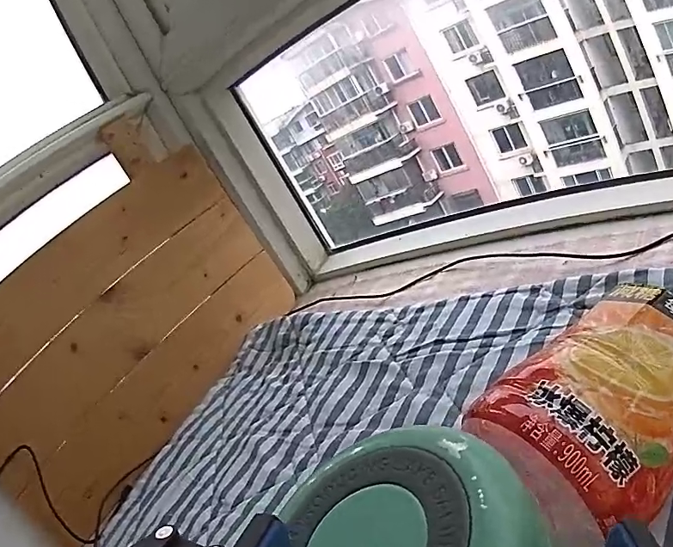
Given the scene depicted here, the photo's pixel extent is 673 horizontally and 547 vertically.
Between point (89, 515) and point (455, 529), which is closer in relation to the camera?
point (455, 529)

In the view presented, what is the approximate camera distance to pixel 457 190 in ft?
1.995

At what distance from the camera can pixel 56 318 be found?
53.4cm

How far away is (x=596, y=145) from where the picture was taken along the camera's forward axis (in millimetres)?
476

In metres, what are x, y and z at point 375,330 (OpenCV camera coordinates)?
(0.035, 0.051, 0.472)

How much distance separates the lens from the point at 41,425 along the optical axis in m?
0.495

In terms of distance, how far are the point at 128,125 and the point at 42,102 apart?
145mm

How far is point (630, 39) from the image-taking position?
39.6 cm

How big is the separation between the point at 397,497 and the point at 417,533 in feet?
0.038

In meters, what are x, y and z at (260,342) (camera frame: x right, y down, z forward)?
(-0.087, 0.076, 0.602)

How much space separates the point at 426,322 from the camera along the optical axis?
0.432 metres

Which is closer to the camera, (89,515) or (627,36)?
(627,36)

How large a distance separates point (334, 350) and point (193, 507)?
18.7cm

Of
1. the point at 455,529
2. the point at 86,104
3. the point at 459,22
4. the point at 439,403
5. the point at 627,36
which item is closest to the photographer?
the point at 455,529

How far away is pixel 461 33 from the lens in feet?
1.619

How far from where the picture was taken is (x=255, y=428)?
1.470 feet

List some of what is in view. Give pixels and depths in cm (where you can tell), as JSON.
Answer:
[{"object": "orange drink bottle", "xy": [615, 407], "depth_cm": 15.4}, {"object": "wide window", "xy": [529, 71]}]

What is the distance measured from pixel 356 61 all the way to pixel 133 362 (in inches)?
16.60
